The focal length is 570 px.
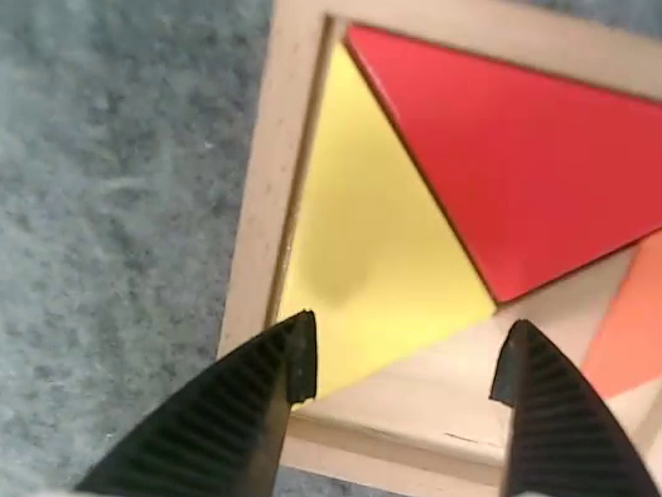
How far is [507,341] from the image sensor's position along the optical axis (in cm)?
11.6

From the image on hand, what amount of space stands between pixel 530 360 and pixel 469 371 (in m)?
0.039

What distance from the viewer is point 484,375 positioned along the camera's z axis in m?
0.145

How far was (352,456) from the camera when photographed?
15.2 centimetres

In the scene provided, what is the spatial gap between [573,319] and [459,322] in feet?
0.086

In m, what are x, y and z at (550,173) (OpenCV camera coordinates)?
(0.046, -0.016, 0.117)

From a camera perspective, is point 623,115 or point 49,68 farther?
point 49,68

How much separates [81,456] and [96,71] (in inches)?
4.44

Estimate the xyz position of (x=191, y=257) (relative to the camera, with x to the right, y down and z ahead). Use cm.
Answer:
(-3.5, 0.2, 14.6)

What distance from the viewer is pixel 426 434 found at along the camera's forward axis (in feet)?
0.507

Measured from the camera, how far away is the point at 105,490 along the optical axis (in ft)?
0.260

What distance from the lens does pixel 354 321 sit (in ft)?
0.445

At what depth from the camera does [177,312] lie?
153 mm

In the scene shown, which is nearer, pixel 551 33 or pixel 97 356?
pixel 551 33

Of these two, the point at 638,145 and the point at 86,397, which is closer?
the point at 638,145

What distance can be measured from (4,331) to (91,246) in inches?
1.53

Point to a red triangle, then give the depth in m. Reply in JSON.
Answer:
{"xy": [535, 153], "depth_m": 0.116}

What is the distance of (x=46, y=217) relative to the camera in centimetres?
14.7
